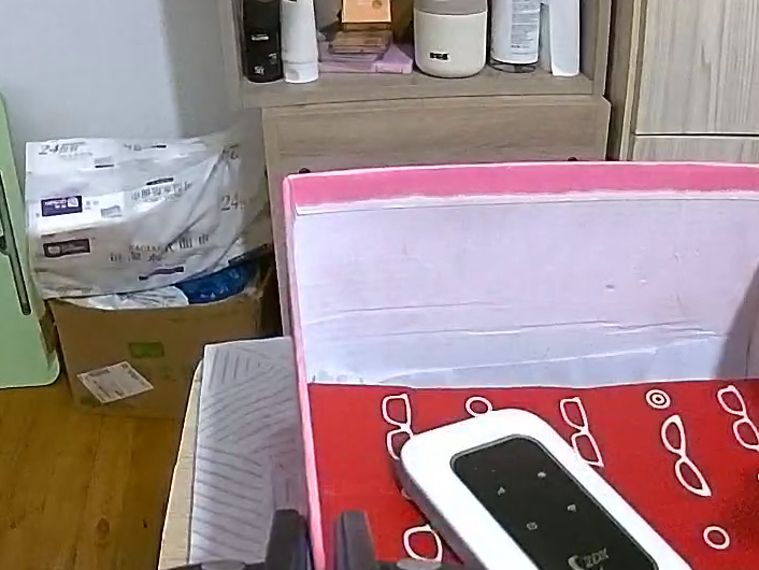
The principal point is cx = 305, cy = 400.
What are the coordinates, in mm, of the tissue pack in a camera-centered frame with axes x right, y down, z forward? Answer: (-263, -189, 1167)
